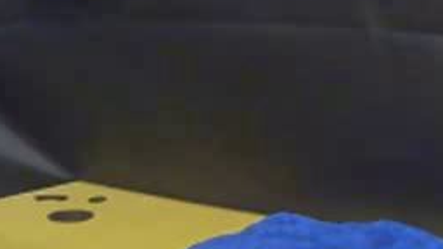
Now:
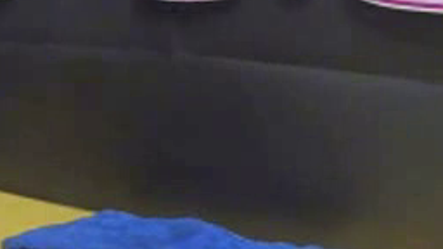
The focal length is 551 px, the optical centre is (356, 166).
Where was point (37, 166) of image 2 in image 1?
[189, 165]
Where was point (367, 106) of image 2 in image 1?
out of view
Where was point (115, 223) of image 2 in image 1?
[301, 232]
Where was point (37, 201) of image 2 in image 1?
[186, 204]
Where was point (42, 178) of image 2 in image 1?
[193, 179]
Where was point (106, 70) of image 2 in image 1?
[280, 51]
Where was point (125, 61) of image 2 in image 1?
[305, 40]
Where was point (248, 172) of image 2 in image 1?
out of view
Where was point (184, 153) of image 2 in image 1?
[382, 146]
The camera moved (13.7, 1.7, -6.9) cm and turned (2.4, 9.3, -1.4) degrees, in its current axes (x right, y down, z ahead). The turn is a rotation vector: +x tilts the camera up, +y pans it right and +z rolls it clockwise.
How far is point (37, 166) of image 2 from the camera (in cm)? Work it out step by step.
Same point in image 1: (189, 165)
Lens distortion: too large to triangulate
Estimated depth ≈ 66.7 cm
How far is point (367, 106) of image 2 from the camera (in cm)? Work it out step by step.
Same point in image 1: out of view, so can't triangulate
Estimated depth ≈ 56.2 cm
